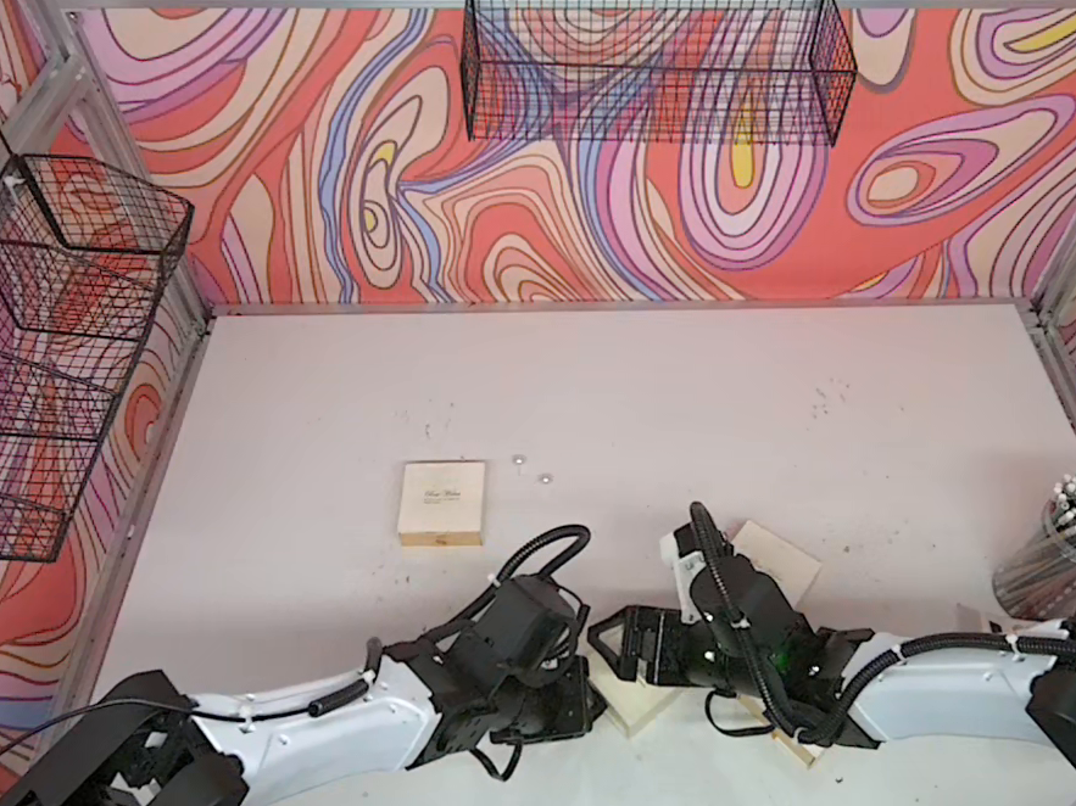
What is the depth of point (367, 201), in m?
1.13
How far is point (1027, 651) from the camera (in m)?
0.53
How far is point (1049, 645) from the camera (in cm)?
52.1
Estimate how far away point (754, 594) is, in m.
0.68
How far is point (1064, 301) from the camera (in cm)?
123.0
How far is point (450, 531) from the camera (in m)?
0.96
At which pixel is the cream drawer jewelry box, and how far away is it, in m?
(440, 503), 0.988 m
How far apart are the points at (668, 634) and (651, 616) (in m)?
0.02
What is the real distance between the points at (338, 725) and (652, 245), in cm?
80.4
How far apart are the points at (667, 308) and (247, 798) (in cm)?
91.3
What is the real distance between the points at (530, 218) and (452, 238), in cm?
10.8
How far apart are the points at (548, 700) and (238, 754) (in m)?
0.33
